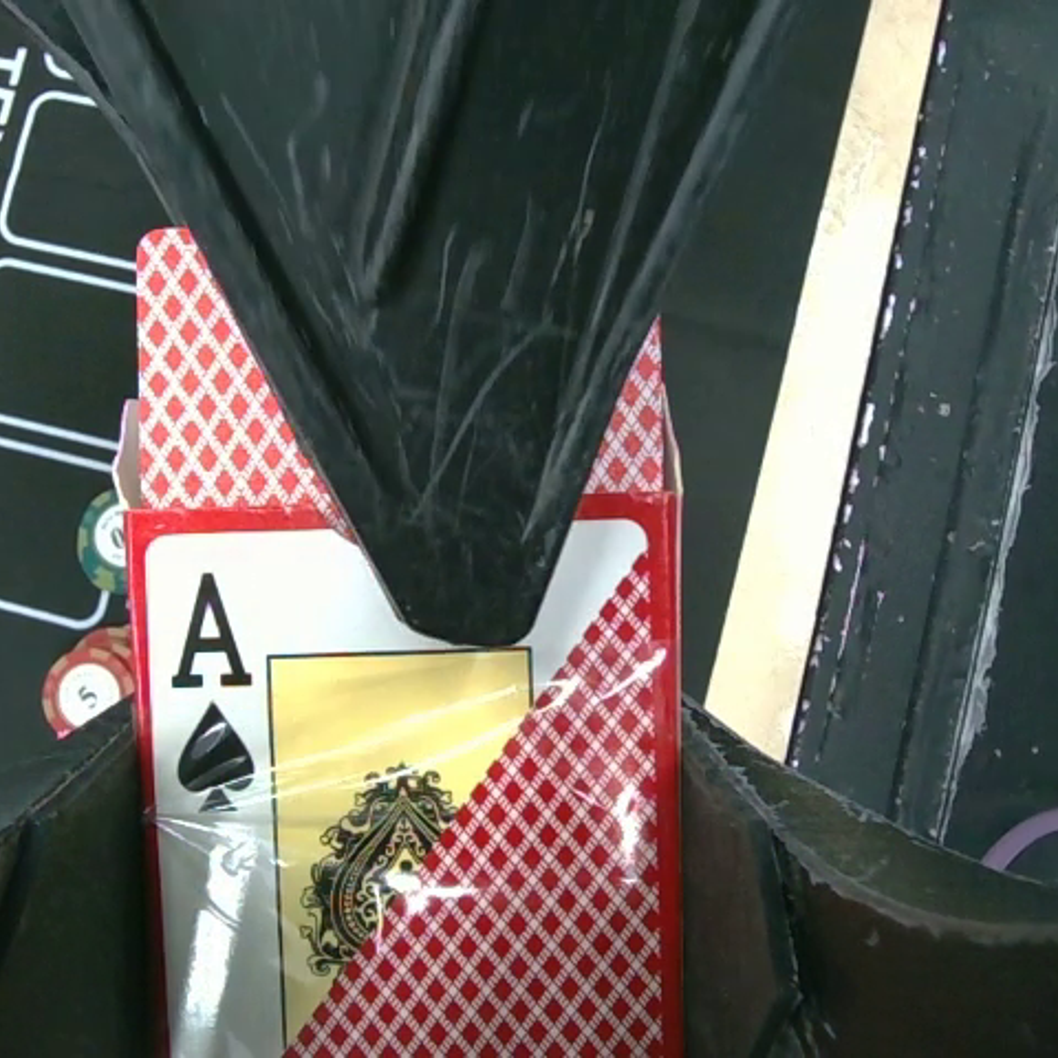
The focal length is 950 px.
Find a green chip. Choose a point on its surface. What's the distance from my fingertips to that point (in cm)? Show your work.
Where the fingertips would meet: pixel (417, 693), depth ≈ 14.8 cm
Green chip: pixel (100, 527), depth ≈ 39.4 cm
Ahead = object depth - fingertip depth = 39.4 - 14.8 = 24.6 cm
Right of the fingertips ≈ -14.6 cm
Down from the fingertips ≈ -2.8 cm
Distance = √(ahead² + right² + down²) = √(24.6² + (-14.6)² + (-2.8)²) = 28.7 cm
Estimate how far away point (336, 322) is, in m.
0.077
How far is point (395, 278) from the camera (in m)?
0.076
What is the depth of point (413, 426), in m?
0.081
